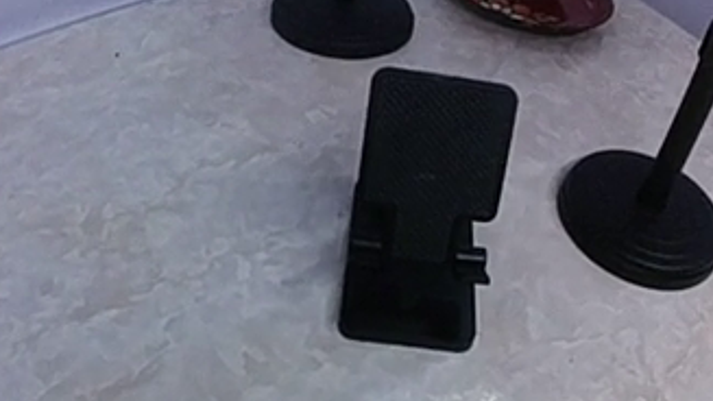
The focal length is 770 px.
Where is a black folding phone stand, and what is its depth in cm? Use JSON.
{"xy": [439, 129], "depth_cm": 34.7}
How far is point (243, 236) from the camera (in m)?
0.430
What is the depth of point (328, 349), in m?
0.385
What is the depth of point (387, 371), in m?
0.378
